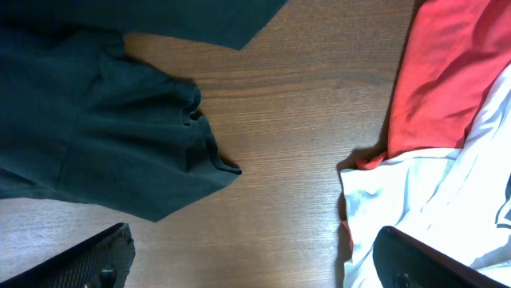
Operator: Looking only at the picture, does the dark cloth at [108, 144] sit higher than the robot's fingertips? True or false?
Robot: True.
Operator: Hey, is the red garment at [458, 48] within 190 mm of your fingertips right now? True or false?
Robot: false
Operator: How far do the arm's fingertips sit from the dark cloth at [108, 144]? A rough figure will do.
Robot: I estimate 269 mm.
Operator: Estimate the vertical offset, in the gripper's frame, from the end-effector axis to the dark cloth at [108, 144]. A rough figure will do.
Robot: It's 55 mm down.
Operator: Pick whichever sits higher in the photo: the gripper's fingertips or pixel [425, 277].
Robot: In the photo, the gripper's fingertips appear higher than pixel [425, 277].
